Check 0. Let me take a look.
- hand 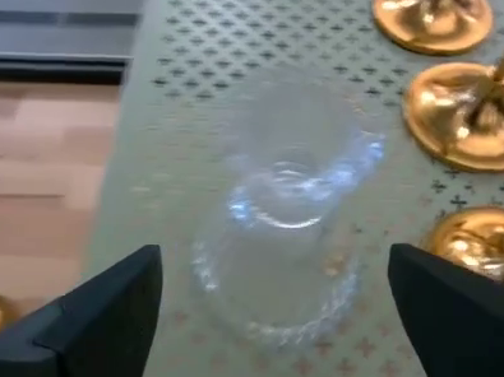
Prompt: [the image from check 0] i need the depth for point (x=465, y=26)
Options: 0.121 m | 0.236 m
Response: 0.236 m

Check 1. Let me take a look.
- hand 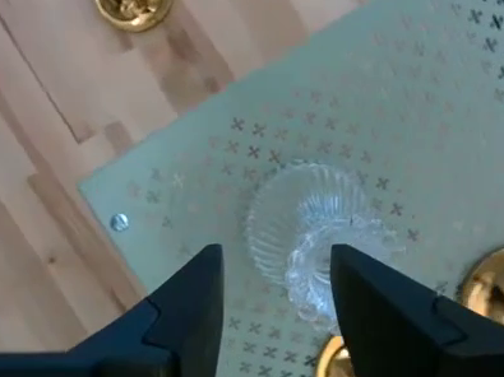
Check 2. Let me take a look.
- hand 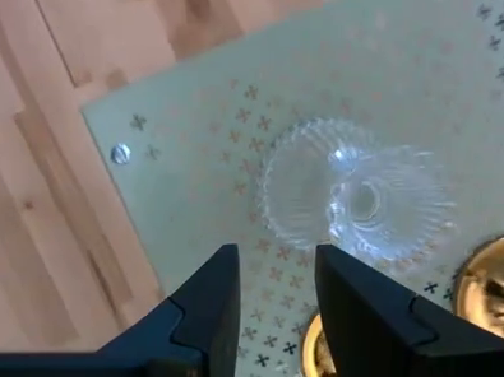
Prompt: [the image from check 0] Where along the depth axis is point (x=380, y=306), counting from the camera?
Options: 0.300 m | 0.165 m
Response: 0.165 m

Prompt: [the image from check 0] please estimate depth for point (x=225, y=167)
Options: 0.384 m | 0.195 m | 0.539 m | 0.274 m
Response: 0.195 m

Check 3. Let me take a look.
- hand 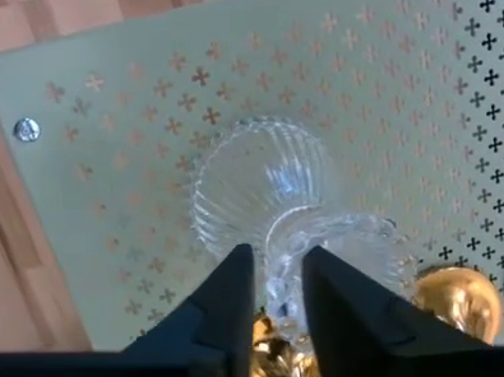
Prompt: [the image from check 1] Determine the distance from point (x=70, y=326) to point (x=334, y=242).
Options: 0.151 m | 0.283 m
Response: 0.283 m

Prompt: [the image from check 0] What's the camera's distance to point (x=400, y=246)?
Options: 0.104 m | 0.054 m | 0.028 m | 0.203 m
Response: 0.104 m

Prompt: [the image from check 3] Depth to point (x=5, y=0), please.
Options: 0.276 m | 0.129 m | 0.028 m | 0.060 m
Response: 0.276 m

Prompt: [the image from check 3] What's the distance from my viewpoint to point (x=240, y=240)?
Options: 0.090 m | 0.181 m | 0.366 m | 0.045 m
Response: 0.181 m

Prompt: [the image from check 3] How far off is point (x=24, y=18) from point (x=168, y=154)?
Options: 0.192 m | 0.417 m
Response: 0.192 m

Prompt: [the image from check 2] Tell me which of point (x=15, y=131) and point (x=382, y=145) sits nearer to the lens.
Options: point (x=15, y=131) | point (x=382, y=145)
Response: point (x=382, y=145)

